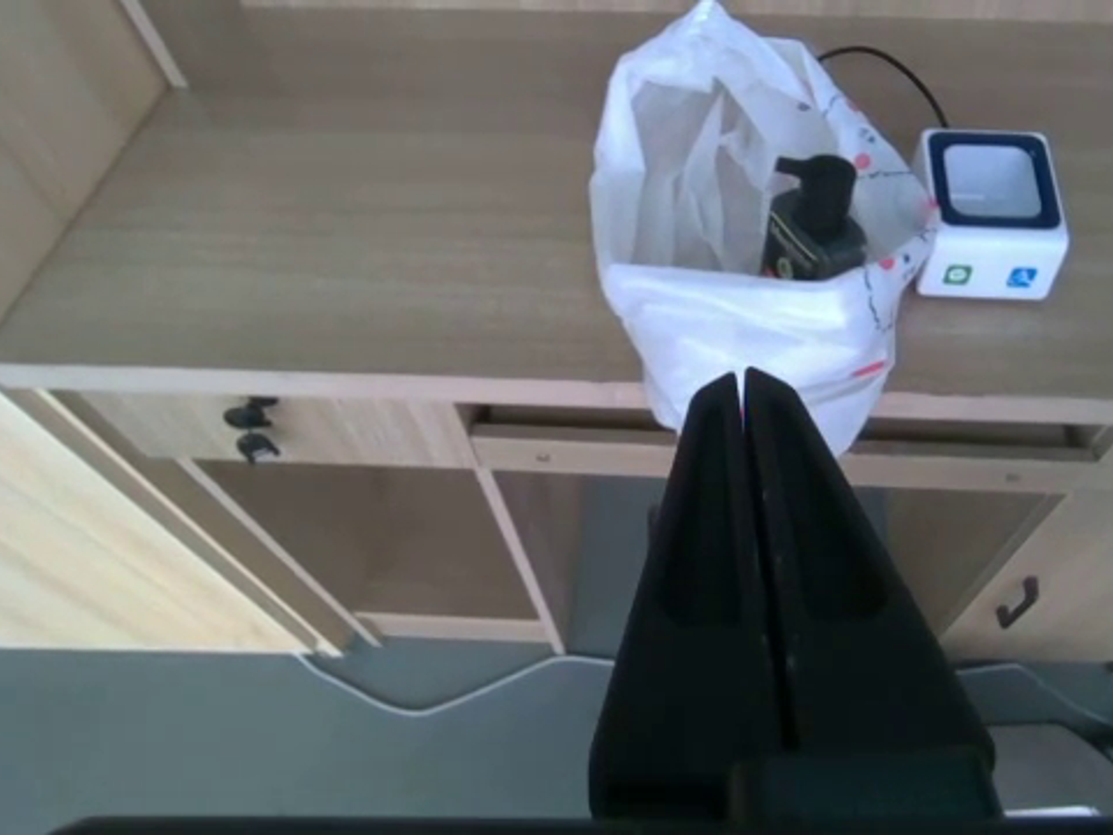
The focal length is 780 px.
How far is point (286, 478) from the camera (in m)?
0.894
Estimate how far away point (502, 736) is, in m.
1.109
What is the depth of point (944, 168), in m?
0.569
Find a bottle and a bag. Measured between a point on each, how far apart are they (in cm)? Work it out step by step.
Bottle: at (817, 240), depth ≈ 47.6 cm
Bag: at (724, 103), depth ≈ 66.0 cm
Difference across the image ≈ 16.8 cm
Depth difference = 66.0 - 47.6 = 18.4 cm
Straight-line distance = √(difference across the image² + depth difference²) = √(16.8² + 18.4²) = 24.9 cm
